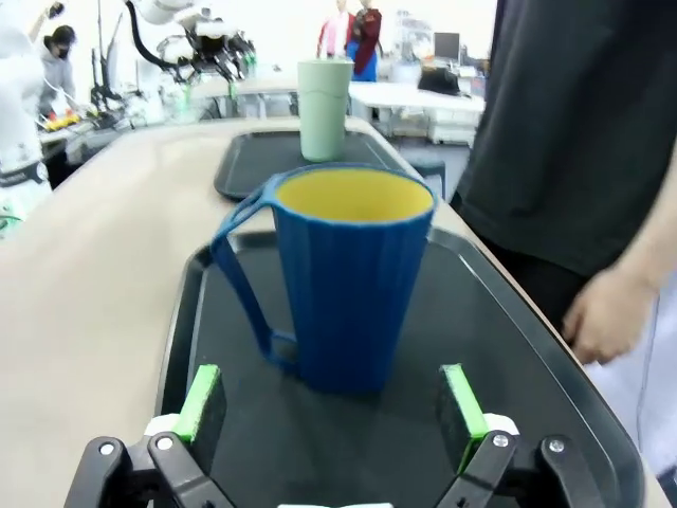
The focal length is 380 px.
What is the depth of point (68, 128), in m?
1.497
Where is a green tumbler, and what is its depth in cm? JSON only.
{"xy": [323, 93], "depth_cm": 53.1}
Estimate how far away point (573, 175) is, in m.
0.329
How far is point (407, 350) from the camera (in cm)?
25.6
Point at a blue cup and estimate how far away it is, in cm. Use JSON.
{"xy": [349, 274], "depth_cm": 16.1}
